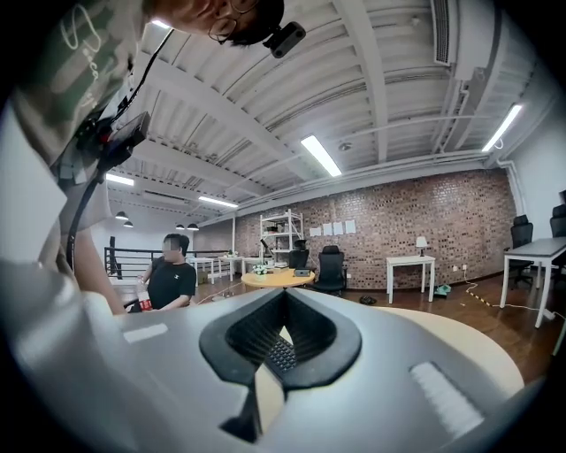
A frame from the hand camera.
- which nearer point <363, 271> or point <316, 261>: Point <363, 271>.
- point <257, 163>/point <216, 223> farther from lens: Point <216, 223>.
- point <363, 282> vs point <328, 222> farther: Point <328, 222>.
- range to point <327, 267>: 2.43 m.
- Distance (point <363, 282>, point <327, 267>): 0.98 m.
